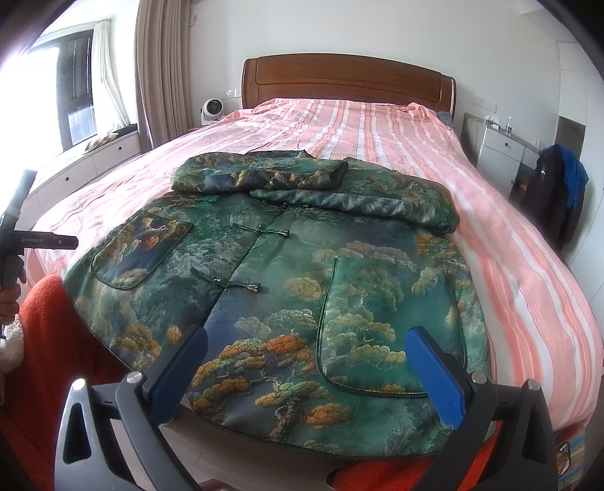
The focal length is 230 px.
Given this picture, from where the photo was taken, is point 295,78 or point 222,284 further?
point 295,78

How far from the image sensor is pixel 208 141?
822 millimetres

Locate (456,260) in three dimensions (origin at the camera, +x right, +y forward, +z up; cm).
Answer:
(18.8, 24.5, -0.1)

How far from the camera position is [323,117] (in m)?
1.276

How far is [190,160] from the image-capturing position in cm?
44.3

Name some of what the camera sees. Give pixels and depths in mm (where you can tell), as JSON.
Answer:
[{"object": "green brocade jacket", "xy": [287, 272], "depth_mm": 237}, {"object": "striped bed", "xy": [510, 242]}]

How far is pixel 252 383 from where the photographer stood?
160 mm

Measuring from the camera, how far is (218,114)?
1.714 metres

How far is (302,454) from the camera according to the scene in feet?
0.412

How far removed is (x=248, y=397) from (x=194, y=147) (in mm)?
893

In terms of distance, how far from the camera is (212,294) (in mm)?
217

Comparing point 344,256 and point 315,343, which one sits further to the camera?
point 344,256

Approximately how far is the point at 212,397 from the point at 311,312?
0.113 metres

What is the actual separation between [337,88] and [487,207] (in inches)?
60.39

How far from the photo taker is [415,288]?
0.216m

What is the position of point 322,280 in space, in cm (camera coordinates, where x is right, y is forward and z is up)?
(1.7, 22.9, -2.1)

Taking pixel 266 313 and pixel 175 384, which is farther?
pixel 266 313

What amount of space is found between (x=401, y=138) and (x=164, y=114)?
1949mm
